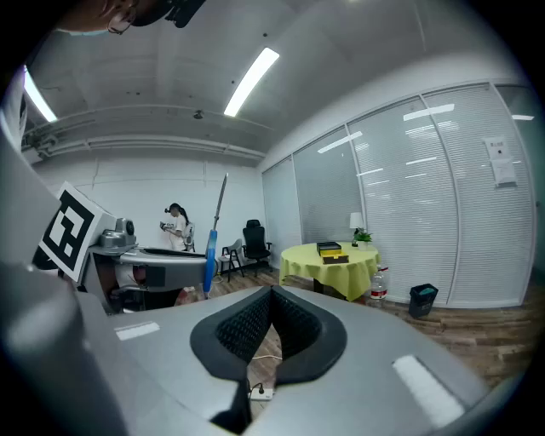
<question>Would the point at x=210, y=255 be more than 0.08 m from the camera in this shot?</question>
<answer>yes</answer>
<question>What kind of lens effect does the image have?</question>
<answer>Fisheye distortion with dark corners.</answer>
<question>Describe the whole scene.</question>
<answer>A wide, fisheye view shows a white-walled room with a wood-look floor and glass partitions with blinds on the right. A round table with a yellow-green cloth stands near the partitions, and a person with dark hair stands near the back wall. In the foreground are dark gripper fingers, a screwdriver-like tool with a blue handle, and a black-and-white square marker on the left.</answer>
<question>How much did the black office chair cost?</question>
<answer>The photo doesn't show its price.</answer>
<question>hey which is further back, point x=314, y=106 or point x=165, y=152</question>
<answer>point x=165, y=152</answer>
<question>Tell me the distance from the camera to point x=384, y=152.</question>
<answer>1.12 m</answer>
